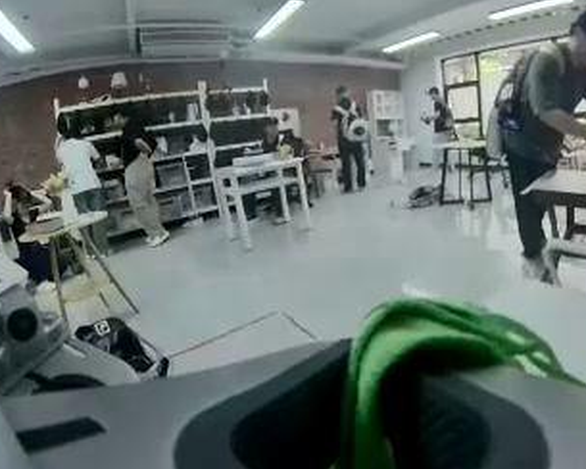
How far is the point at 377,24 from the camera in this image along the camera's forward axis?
381.1cm

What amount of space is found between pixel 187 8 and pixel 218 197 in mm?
2585

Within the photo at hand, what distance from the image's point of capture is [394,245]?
7.900 ft

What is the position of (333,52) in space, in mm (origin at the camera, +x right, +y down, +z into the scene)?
(604, -3384, 4781)

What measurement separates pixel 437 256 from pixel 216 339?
163.1 cm

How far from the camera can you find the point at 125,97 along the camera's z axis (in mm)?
3756

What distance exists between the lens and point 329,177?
4.917 metres

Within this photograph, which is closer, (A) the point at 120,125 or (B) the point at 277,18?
(B) the point at 277,18

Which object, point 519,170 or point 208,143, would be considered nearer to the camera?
point 519,170

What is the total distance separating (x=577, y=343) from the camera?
186 millimetres

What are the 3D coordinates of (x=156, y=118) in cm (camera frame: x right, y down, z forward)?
(-195.8, -154.1, 386.8)

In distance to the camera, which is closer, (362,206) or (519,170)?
(519,170)

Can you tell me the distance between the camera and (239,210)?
280.0 centimetres

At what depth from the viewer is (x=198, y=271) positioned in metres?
2.671

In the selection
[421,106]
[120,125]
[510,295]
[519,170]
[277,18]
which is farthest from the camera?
[421,106]

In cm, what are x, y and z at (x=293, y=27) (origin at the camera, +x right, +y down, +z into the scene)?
(-16.2, -317.9, 392.6)

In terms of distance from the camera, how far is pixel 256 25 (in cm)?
382.8

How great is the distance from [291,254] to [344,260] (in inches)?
21.37

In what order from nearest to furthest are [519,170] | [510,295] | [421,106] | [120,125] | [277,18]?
1. [510,295]
2. [519,170]
3. [277,18]
4. [120,125]
5. [421,106]

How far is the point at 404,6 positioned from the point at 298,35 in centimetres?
183.4

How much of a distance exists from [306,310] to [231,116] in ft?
11.451

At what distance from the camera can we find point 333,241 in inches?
109.40

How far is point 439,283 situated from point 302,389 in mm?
1885
